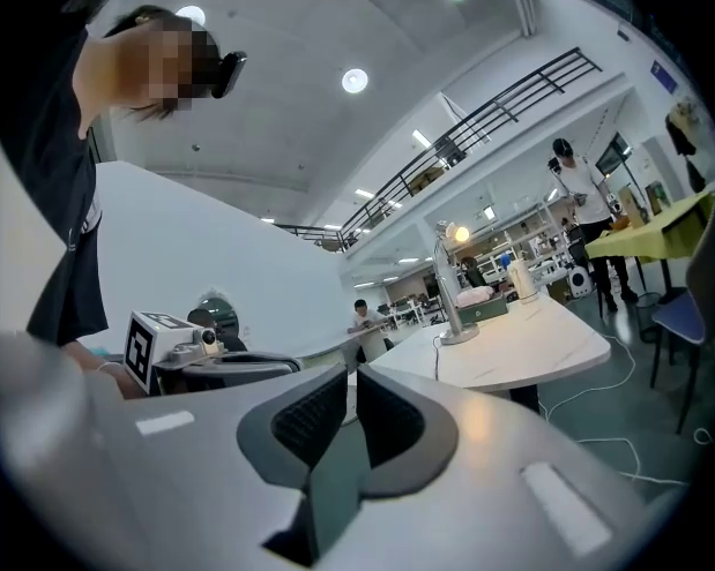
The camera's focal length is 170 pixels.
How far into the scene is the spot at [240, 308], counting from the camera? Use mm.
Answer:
roughly 1624 mm
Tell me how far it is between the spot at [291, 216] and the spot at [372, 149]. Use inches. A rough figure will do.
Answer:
roughly 170 in
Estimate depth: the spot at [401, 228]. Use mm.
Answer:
roughly 3587 mm
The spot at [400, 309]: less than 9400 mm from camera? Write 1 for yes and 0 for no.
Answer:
1
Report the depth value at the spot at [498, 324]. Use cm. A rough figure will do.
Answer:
roughly 52 cm
